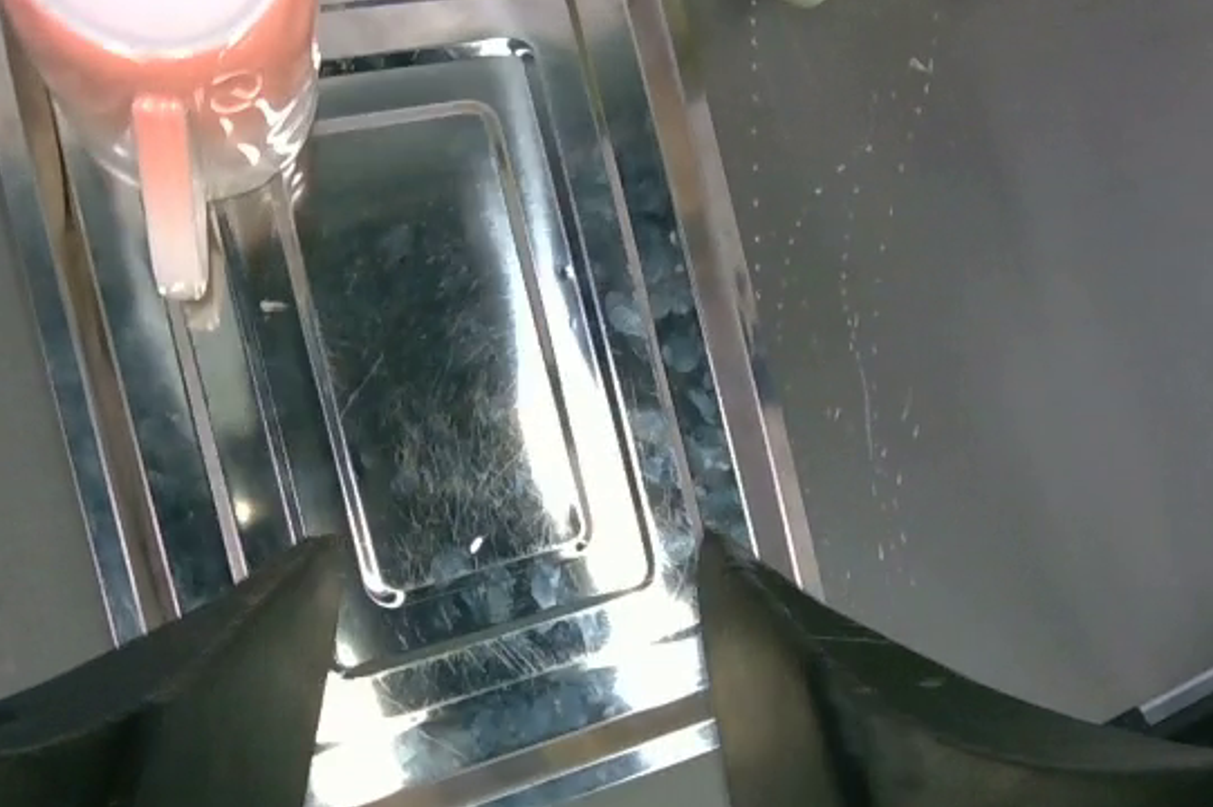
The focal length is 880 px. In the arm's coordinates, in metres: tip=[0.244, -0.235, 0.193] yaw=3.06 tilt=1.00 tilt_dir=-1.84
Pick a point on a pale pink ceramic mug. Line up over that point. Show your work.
Pale pink ceramic mug: pixel (162, 19)
Where the gripper would land: (387, 545)
Gap right in the picture ≈ -0.071 m
Gap up in the picture ≈ 0.136 m
Picture right, in the arm's axes = (cos(yaw), sin(yaw)) = (cos(3.06), sin(3.06)) = (-0.997, 0.082)
Picture up, in the arm's axes = (-sin(yaw), cos(yaw)) = (-0.082, -0.997)
Move = gap right × picture right + gap up × picture up = -0.071 × (-0.997, 0.082) + 0.136 × (-0.082, -0.997) = (0.060, -0.141) m
Goal = tip + move = (0.244, -0.235) + (0.060, -0.141) = (0.304, -0.376) m
Distance to move = √(0.060² + (-0.141)²) = 0.153 m
Lined up already (within 0.02 m)? 0.153 ≥ 0.02, so no
